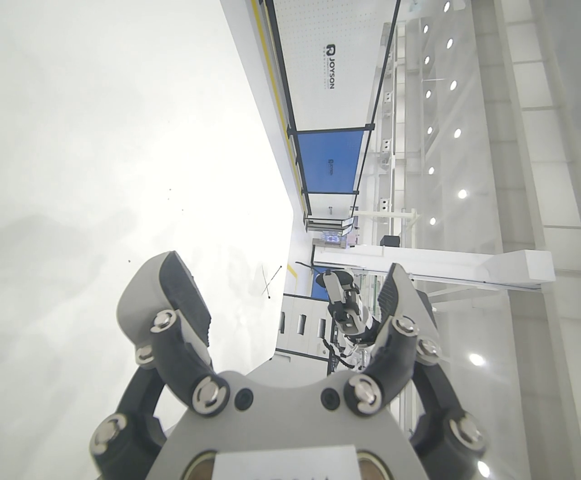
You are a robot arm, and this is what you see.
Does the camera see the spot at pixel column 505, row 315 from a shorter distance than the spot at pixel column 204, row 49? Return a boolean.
False
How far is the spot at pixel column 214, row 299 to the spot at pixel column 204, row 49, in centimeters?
36.4 cm
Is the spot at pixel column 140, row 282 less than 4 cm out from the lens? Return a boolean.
False
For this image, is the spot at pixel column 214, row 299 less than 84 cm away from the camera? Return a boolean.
True
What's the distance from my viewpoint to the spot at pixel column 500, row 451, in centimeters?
281.2 cm
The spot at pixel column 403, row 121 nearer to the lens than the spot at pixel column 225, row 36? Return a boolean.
False
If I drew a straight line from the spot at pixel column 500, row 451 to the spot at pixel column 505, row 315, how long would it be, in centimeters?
204.3 cm
